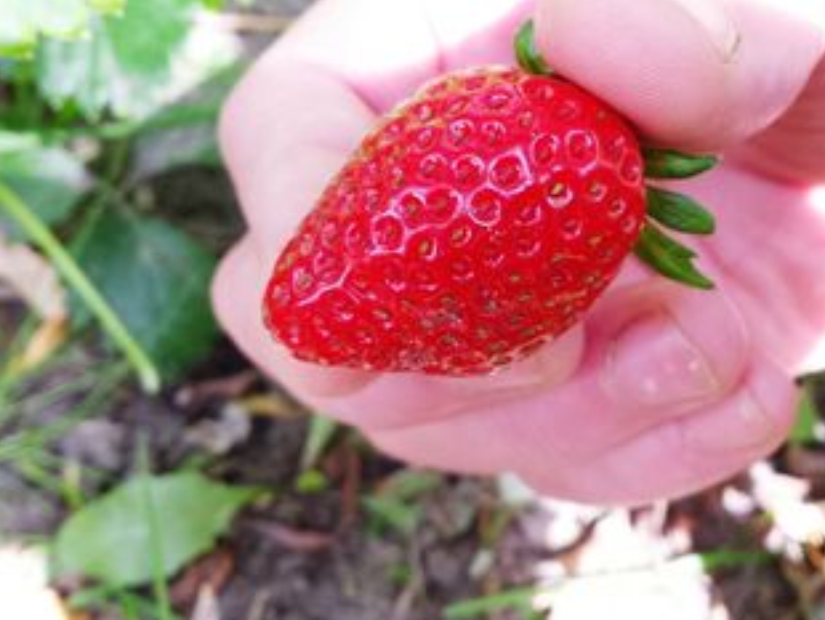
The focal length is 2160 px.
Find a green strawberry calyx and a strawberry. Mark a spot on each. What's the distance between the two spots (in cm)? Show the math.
Green strawberry calyx: at (656, 198), depth ≈ 27.1 cm
Strawberry: at (477, 224), depth ≈ 25.8 cm
Gap in the image plane ≈ 2.2 cm
Depth gap = 27.1 - 25.8 = 1.3 cm
Distance = sqrt(gap in the image plane^2 + depth gap^2) = sqrt(2.2^2 + 1.3^2) = 2.6 cm
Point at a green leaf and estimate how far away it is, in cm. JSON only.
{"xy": [147, 528], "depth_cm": 35.9}
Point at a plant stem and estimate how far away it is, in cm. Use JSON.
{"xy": [62, 267], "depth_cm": 37.4}
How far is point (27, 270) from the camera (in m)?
0.386
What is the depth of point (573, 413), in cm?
33.1
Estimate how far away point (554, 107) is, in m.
0.262
